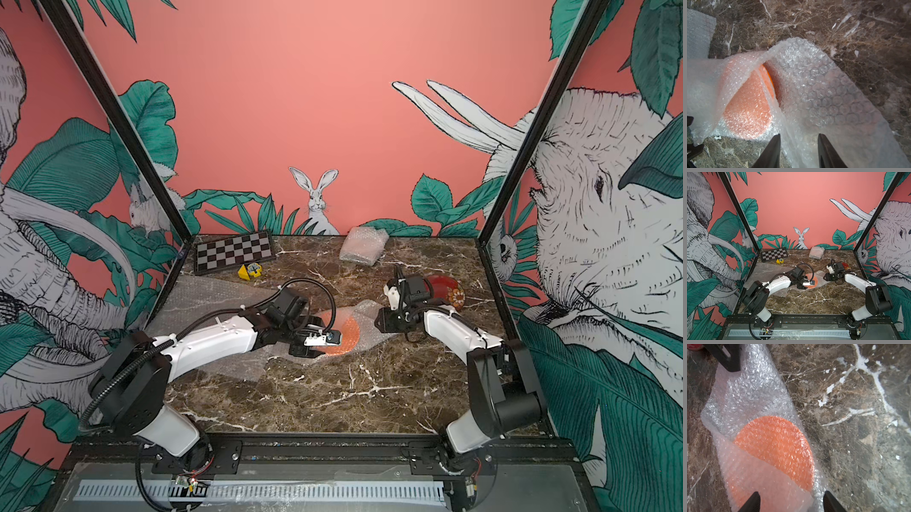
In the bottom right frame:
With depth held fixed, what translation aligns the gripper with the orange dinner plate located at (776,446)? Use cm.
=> Left by 2.2 centimetres and up by 0.5 centimetres
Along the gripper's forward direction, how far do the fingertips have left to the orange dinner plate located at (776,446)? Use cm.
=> Approx. 7.2 centimetres
